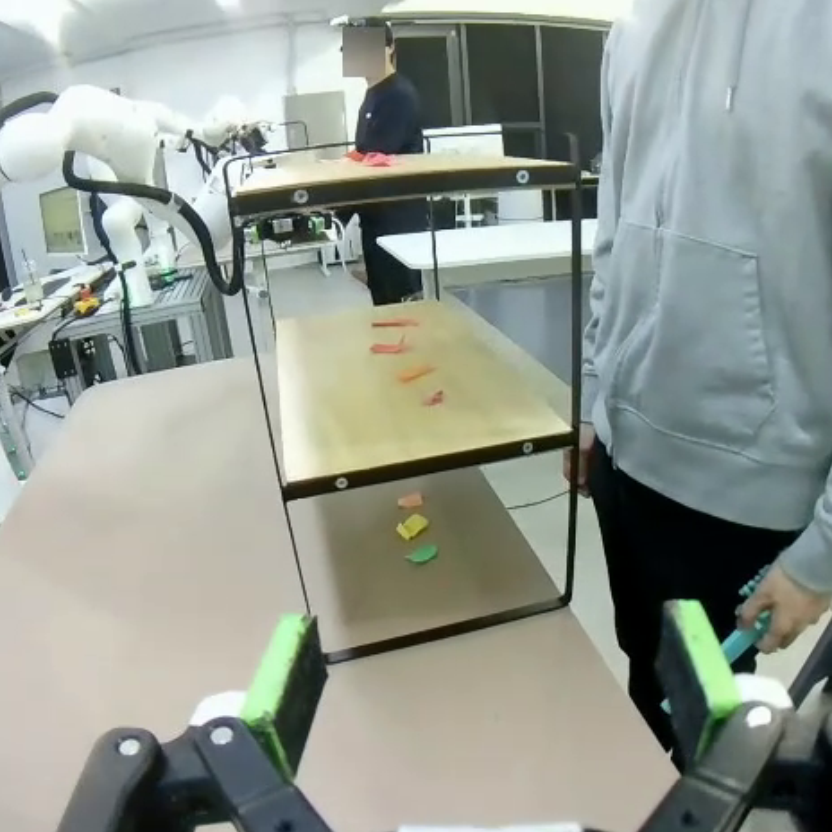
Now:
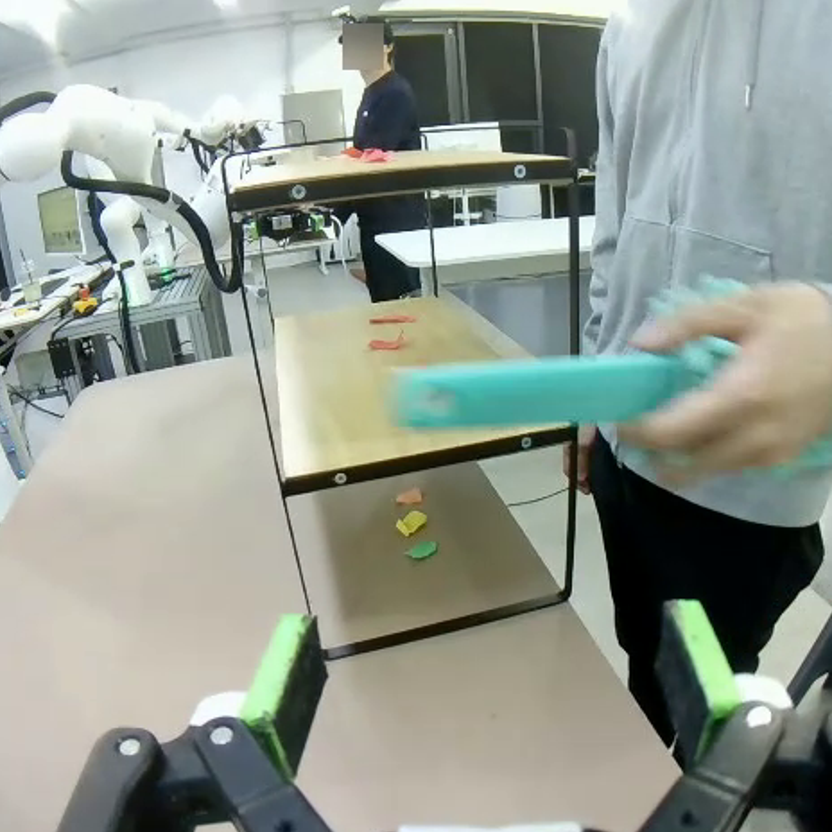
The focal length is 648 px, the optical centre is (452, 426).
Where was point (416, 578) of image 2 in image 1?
[417, 581]
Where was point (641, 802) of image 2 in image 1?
[640, 803]
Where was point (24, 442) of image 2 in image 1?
[25, 442]
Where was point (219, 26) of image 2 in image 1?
[222, 26]
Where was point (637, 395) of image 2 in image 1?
moved
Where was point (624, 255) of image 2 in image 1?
[618, 259]
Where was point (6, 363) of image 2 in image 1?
[7, 363]
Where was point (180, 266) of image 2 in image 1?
[181, 267]
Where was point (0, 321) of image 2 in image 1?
[2, 321]
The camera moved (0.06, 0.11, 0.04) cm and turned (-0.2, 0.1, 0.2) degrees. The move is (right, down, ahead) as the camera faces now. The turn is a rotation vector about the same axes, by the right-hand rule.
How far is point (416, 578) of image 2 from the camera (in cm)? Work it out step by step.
Same point in image 1: (417, 581)
Lens distortion: small
Corrected for the turn = (417, 581) rotated by (0.2, -0.1, -0.2) degrees = (416, 579)
Parallax in y = 579 - 578 = 1 px, too small to triangulate
Depth by eye: about 55.9 cm
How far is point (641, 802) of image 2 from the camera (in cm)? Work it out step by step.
Same point in image 1: (640, 803)
Lens distortion: too large to triangulate
Depth by eye: about 33.9 cm
